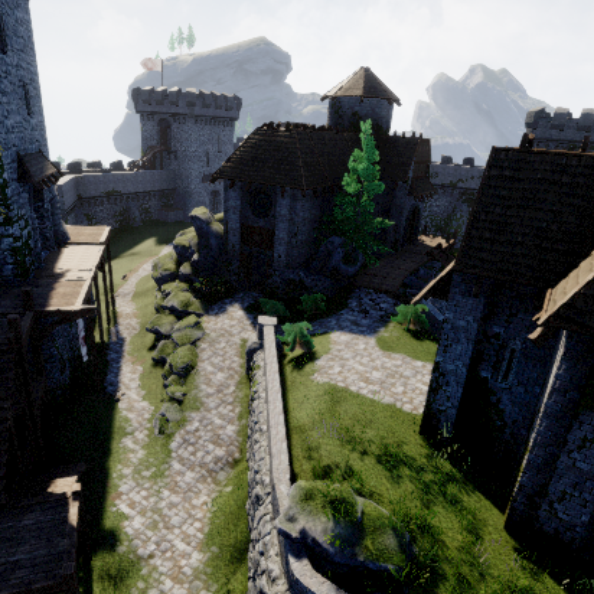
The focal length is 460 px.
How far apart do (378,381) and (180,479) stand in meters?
9.13

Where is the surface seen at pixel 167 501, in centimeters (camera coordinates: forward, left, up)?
(1746, 508, -806)

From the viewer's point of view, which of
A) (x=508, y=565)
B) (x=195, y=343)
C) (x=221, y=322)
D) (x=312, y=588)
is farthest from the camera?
(x=221, y=322)

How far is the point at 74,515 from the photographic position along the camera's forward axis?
1282 cm

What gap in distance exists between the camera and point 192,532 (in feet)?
52.9

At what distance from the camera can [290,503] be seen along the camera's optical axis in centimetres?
1136

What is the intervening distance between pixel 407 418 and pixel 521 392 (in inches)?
160

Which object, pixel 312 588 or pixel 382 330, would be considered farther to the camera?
pixel 382 330

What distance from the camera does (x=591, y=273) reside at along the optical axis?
963 centimetres

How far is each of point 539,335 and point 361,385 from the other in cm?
946

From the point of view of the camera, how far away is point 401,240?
40071mm

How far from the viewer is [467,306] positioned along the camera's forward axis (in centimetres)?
1363

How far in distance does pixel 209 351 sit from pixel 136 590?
528 inches

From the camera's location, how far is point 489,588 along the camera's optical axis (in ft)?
33.2

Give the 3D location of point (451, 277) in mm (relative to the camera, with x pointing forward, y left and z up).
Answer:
(14296, -4724, 543)

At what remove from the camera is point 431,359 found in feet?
69.0

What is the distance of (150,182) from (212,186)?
1003 cm

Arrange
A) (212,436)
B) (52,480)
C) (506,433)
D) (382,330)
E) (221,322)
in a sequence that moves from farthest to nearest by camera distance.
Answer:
(221,322), (382,330), (212,436), (52,480), (506,433)

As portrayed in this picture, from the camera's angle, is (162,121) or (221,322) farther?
(162,121)

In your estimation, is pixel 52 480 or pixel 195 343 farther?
pixel 195 343

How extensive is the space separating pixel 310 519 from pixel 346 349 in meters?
11.2

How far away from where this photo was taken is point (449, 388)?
1454 centimetres

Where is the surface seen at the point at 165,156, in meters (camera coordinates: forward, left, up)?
(68.38, 19.22, 20.18)
